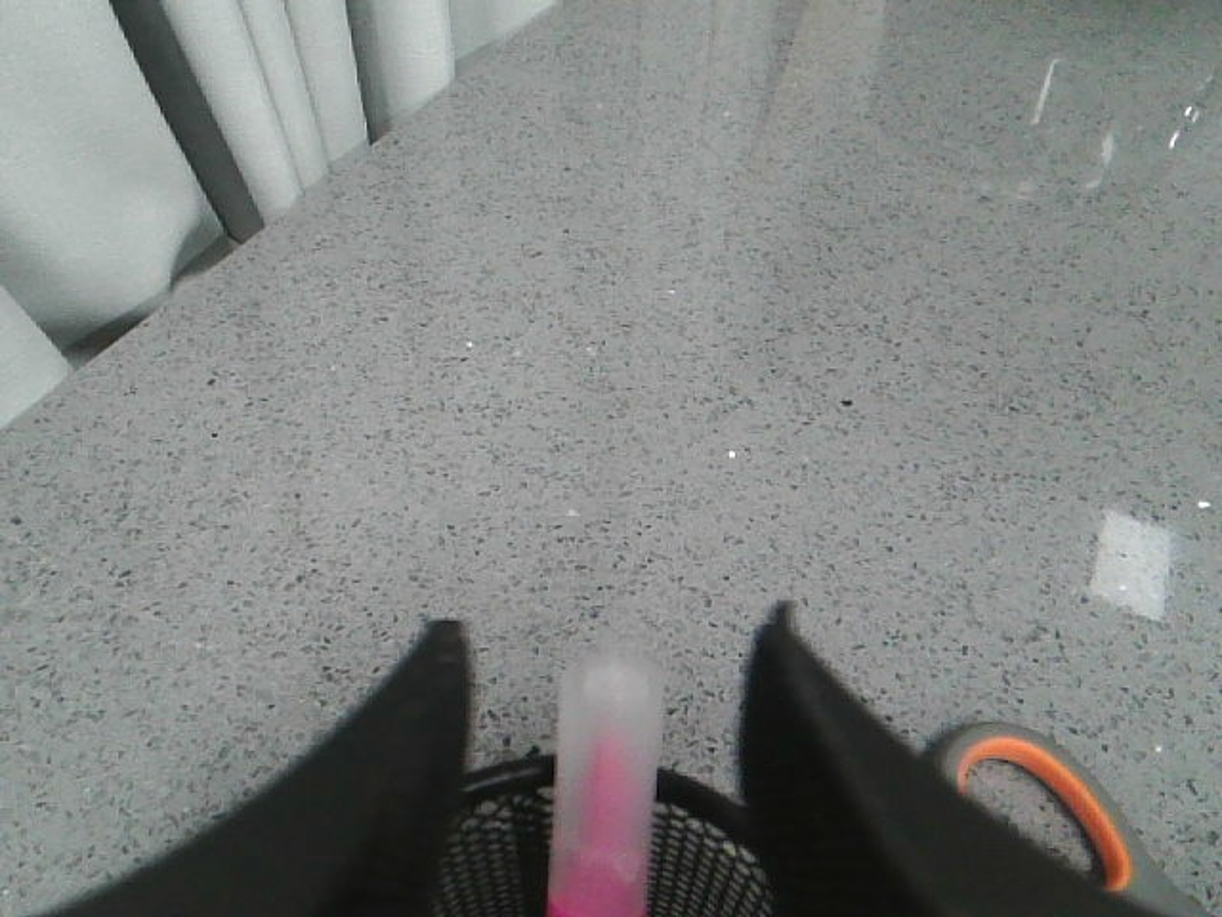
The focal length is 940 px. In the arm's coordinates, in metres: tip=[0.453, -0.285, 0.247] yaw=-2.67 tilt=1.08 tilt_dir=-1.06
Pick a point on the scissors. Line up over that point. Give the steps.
Scissors: at (1135, 877)
Spot straight below the gripper: (616, 771)
Gap right in the image ≈ 0.120 m
Gap up in the image ≈ 0.017 m, after correcting for the viewing angle (in raw pixels, the point is below the landing spot)
Image right, in the arm's axes = (cos(yaw), sin(yaw)) = (cos(-2.67), sin(-2.67)) = (-0.891, -0.454)
Image up, in the arm's axes = (-sin(yaw), cos(yaw)) = (0.454, -0.891)
Move = gap right × image right + gap up × image up = 0.120 × (-0.891, -0.454) + 0.017 × (0.454, -0.891) = (-0.099, -0.070) m
Goal = tip + move = (0.453, -0.285) + (-0.099, -0.070) = (0.354, -0.355) m
Distance to move = √((-0.099)² + (-0.070)²) = 0.121 m
Lined up before moving (within 0.02 m)? 0.121 ≥ 0.02, so no
